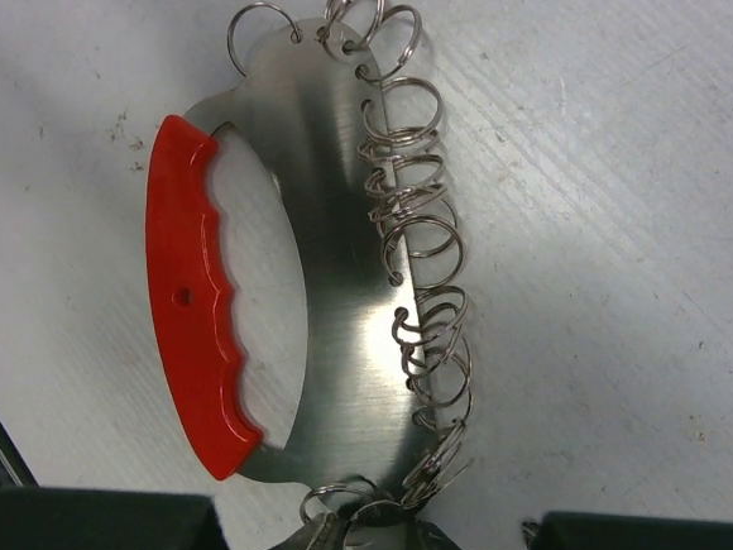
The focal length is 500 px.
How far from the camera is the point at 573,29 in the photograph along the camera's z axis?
12.0cm

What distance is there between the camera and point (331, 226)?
138 millimetres

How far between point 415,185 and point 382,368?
5.0cm

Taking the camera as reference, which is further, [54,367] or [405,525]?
[54,367]

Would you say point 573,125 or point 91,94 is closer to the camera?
point 573,125

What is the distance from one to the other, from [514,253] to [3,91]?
187 millimetres

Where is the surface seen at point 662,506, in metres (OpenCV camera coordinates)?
(0.072, 0.056, 0.119)

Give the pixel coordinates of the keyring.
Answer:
(340, 312)

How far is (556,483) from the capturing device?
126 millimetres

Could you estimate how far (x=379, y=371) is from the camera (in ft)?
0.446

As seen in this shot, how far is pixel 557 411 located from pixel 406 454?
42 mm

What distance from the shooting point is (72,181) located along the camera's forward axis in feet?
0.561

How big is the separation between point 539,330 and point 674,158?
52mm

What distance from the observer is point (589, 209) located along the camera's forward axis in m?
0.121

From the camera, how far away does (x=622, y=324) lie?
12.0cm

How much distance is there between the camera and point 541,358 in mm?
126

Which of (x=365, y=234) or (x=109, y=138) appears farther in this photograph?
(x=109, y=138)

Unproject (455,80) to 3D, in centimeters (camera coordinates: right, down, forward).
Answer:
(2.3, -5.1, 12.9)
